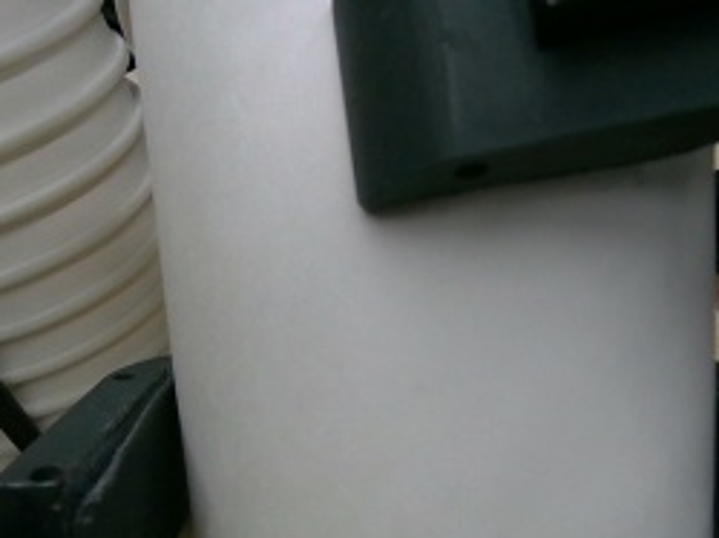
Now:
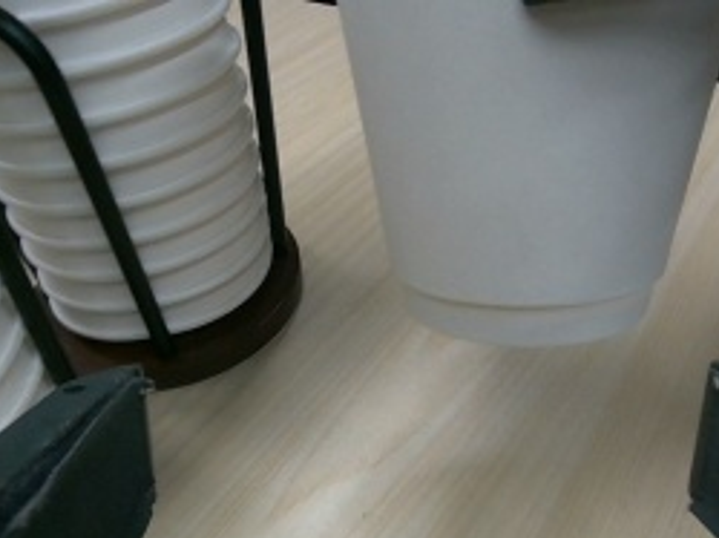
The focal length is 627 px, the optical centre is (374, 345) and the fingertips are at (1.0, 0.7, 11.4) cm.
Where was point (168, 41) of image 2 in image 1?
[45, 194]
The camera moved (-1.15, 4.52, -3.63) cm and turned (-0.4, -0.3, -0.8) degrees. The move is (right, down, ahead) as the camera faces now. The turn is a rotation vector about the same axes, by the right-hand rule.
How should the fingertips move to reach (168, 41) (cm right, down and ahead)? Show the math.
In image 1: (45, 194)
Lens distortion: small
Without the rotation = (45, 194) rotated by (0.4, 0.3, 0.8) degrees = (51, 185)
Disparity in y = 185 - 41 = 144 px
Pixels from centre = 185 - 345 = -160 px
Depth = (focal length * move down - pixels from centre * move ahead) / disparity = (627 * 4.52 - (-160) * (-3.63)) / 144 = (2834.04 - 580.8) / 144 = 2253.24 / 144 = 15.6 cm
Right of the camera = (x - centre x) * depth / focal length = (168 - 374) * 15.6 / 627 = -5.1 cm
Down from the camera = (y - centre y) * depth / focal length = (41 - 345) * 15.6 / 627 = -7.6 cm
From the fingertips = (right, down, depth) - fingertips = (-5.1, -7.6, 15.6) - (1.0, 0.7, 11.4) = (-6.1, -8.3, 4.2) cm
If I closed now, would that point be between the fingertips? no
